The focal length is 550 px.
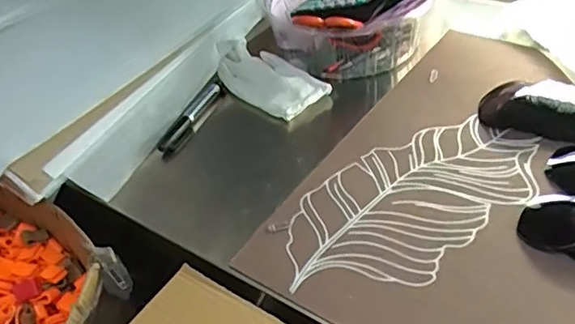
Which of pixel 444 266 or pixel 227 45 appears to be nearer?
pixel 444 266

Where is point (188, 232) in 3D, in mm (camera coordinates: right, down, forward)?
(-99, 70, 554)

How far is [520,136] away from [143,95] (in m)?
0.433

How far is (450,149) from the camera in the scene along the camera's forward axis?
60.6cm

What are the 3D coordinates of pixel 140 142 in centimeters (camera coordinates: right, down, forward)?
(-17.7, -2.3, 66.5)

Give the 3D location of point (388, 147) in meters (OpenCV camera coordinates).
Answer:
(0.112, -0.016, 0.615)

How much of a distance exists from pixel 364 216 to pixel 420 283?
0.299 feet

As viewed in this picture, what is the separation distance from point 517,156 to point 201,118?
0.374m

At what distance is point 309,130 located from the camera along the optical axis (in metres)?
0.694

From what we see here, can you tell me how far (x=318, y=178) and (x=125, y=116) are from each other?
240 millimetres

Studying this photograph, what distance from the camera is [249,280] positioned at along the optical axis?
0.494 meters

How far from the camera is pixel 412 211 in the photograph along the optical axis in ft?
1.778

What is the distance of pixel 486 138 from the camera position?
610mm

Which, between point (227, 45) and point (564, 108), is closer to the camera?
point (564, 108)

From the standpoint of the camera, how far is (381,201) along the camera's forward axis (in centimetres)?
55.2

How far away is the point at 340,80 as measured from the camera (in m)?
0.737

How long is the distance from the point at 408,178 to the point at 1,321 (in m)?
0.446

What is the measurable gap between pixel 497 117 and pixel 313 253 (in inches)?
11.24

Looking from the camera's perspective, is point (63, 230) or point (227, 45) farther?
point (227, 45)

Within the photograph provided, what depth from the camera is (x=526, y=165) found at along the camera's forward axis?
569 mm

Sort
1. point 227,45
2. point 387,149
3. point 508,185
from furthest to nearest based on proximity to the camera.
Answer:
1. point 227,45
2. point 387,149
3. point 508,185

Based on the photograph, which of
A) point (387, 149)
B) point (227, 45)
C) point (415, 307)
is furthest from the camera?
point (227, 45)

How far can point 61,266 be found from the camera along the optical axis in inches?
24.38
